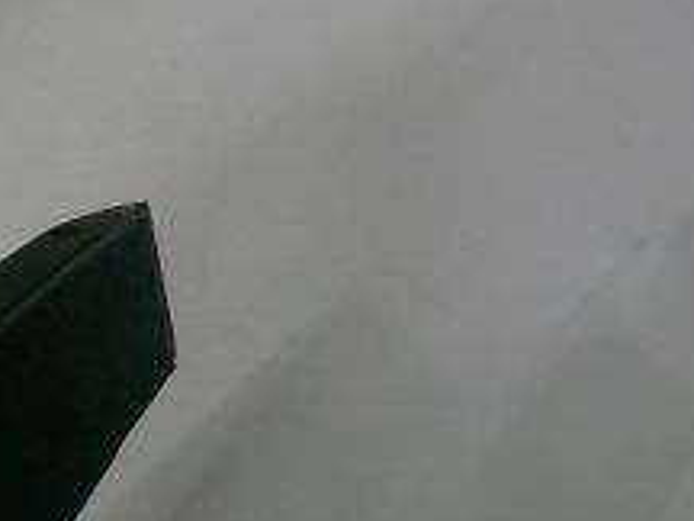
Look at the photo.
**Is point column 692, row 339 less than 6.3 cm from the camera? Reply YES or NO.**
NO.

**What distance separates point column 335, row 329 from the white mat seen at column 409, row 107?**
Roughly 4.9 cm.

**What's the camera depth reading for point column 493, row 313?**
Roughly 12.2 cm.

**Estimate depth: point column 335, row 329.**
Roughly 12.6 cm.

